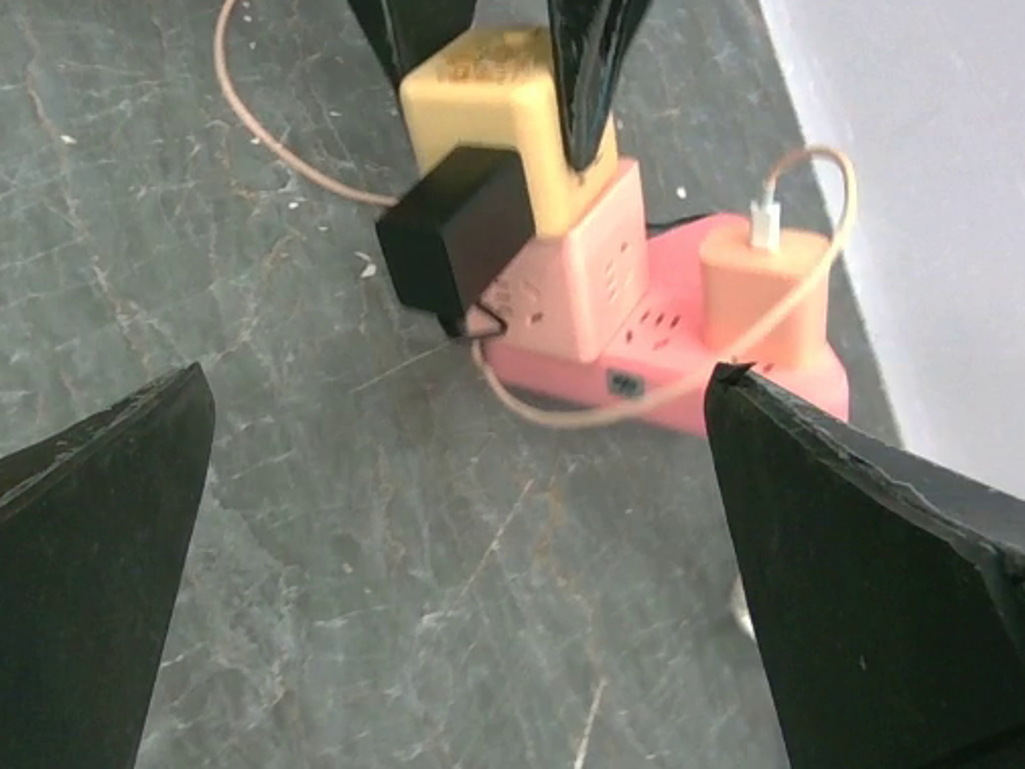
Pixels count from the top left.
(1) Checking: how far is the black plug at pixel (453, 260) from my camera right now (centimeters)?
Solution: around 25.6 cm
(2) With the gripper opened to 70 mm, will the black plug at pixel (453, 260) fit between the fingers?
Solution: yep
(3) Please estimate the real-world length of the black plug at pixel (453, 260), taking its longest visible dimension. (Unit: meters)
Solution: around 0.059 m
